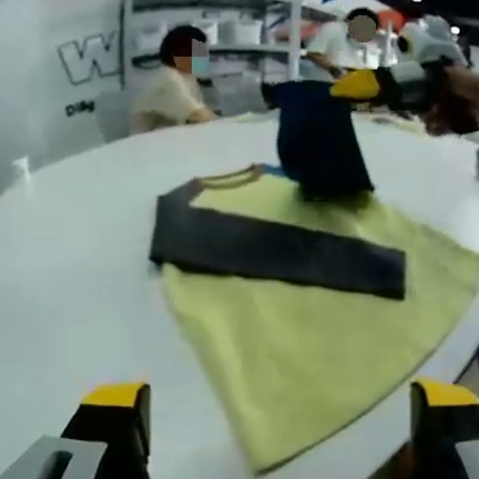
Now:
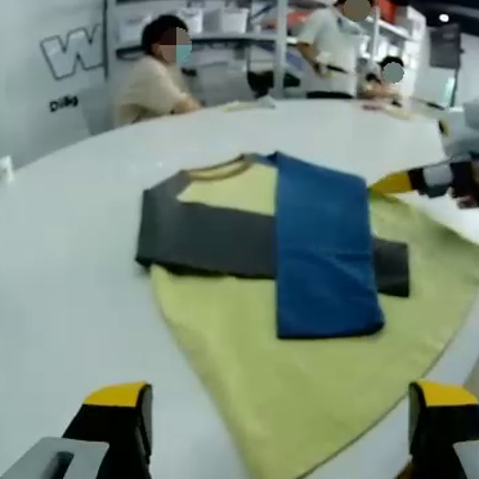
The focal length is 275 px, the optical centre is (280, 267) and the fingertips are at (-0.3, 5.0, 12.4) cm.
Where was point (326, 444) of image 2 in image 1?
[318, 428]
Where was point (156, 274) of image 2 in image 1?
[168, 273]
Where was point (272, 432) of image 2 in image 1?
[267, 415]
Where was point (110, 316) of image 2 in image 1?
[121, 311]
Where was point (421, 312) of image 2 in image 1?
[416, 314]
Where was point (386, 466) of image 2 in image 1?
[378, 449]
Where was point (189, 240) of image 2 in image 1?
[200, 242]
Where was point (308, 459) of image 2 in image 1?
[300, 440]
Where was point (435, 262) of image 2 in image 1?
[432, 268]
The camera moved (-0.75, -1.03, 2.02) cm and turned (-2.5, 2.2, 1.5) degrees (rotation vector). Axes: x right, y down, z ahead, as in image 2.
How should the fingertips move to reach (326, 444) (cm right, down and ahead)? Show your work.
Same point in image 1: (318, 428)
Lens distortion: too large to triangulate
Estimated depth ≈ 14.6 cm
Right of the camera ≈ 2.9 cm
Down from the camera ≈ 11.3 cm
Offset = (right, down, depth) − fingertips = (2.9, 11.3, 14.6) − (-0.3, 5.0, 12.4) = (3.2, 6.3, 2.2) cm
If I closed now, would that point be between the fingertips? no
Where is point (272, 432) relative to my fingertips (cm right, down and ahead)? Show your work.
Same point in image 1: (267, 415)
Lens distortion: too large to triangulate
Estimated depth ≈ 15.1 cm
Right of the camera ≈ -0.5 cm
Down from the camera ≈ 10.5 cm
Offset = (right, down, depth) − fingertips = (-0.5, 10.5, 15.1) − (-0.3, 5.0, 12.4) = (-0.2, 5.5, 2.7) cm
If I closed now, would that point be between the fingertips? no
